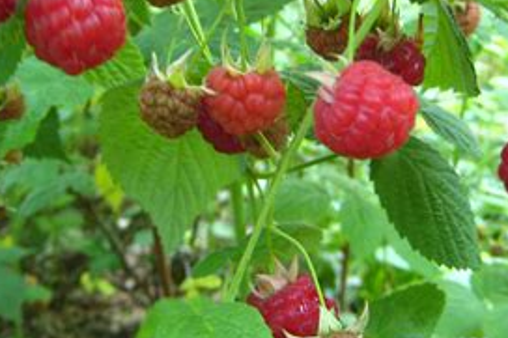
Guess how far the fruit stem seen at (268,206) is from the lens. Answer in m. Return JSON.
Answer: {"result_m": 0.229}
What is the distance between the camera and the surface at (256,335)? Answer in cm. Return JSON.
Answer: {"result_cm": 22.0}
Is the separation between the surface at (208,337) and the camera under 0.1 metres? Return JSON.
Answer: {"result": false}
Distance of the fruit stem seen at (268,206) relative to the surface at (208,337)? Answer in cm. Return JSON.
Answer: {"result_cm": 2.7}
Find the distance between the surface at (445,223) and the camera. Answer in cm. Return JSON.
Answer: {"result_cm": 27.6}
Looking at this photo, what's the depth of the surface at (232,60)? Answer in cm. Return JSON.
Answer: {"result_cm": 24.5}
